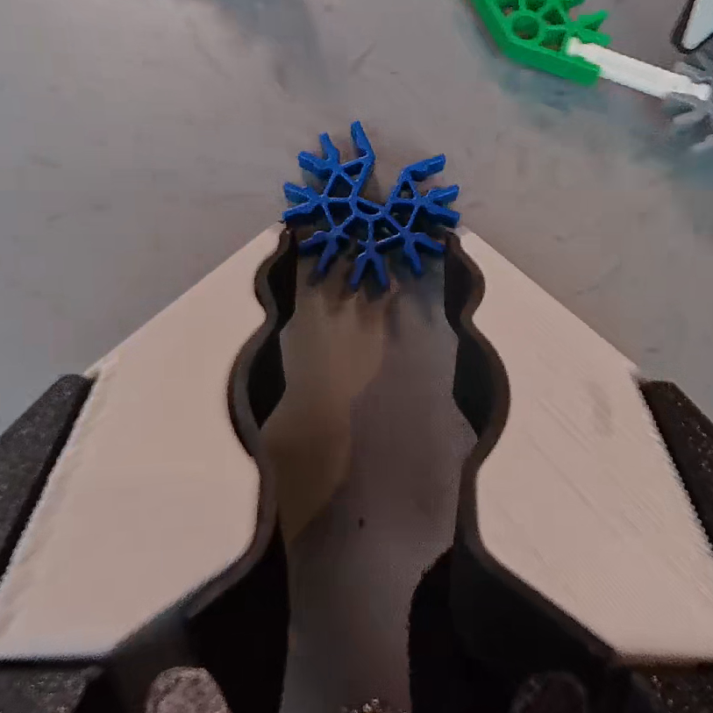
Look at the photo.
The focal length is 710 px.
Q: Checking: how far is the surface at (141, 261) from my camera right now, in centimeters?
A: 15.3 centimeters
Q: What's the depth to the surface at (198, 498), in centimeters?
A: 8.0 centimeters
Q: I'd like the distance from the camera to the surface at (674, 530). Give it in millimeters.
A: 75 millimeters
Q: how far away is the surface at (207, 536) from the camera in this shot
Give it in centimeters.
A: 7.6 centimeters
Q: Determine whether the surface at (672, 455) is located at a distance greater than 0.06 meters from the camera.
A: Yes
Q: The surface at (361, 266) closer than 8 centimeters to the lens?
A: No
